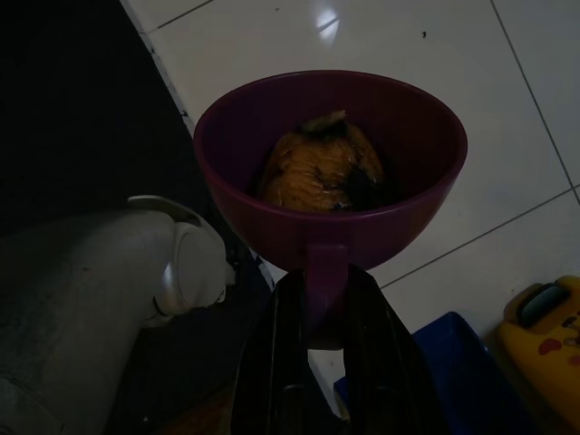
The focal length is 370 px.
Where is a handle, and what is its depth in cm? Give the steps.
Pixel: (327, 260)
Edges: (323, 348), (328, 245)
Span in pixels = √((328 - 323)² + (348 - 245)²) = 103 px
True span ≈ 2.6 cm
Depth = focal length · true span / span in pixels = 370 · 2.6 / 103 = 9.3 cm
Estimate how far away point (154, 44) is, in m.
0.646
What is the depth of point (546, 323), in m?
0.627
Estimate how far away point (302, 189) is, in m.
0.153
